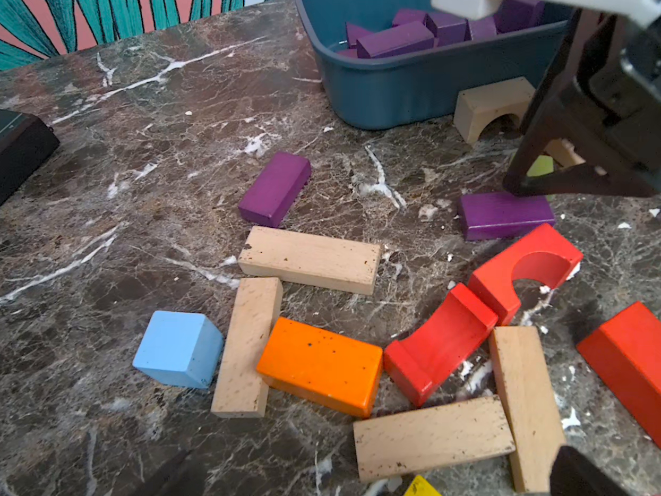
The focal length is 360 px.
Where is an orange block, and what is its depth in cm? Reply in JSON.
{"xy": [317, 364], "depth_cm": 17.8}
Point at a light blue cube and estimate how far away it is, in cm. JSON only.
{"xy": [183, 340], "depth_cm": 18.6}
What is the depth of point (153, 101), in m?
0.35
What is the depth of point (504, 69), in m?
0.29
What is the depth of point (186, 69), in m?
0.38
